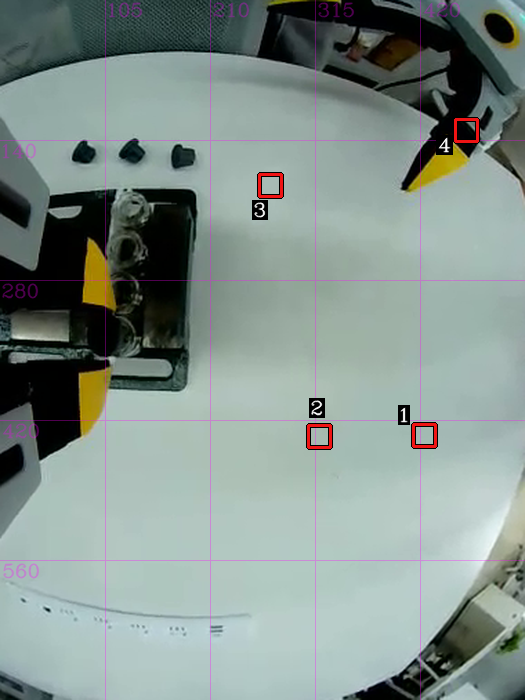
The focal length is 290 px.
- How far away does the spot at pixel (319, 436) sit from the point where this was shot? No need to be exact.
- Approximately 0.22 metres.
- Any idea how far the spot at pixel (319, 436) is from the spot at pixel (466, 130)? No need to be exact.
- Approximately 0.24 metres.
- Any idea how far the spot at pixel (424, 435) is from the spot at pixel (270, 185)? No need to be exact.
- Approximately 0.26 metres.
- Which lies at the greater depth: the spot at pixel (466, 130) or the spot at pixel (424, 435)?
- The spot at pixel (424, 435).
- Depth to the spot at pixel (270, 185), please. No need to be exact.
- Approximately 0.20 metres.
